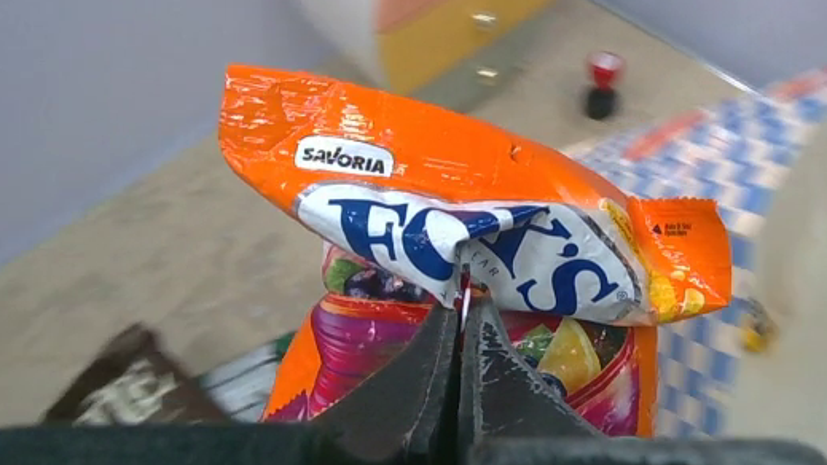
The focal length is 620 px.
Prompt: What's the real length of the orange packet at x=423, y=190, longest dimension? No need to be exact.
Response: 0.12 meters

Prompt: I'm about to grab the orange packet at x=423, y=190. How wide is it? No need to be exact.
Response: 0.04 meters

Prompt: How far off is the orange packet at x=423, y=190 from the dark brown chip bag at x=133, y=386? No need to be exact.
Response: 0.46 meters

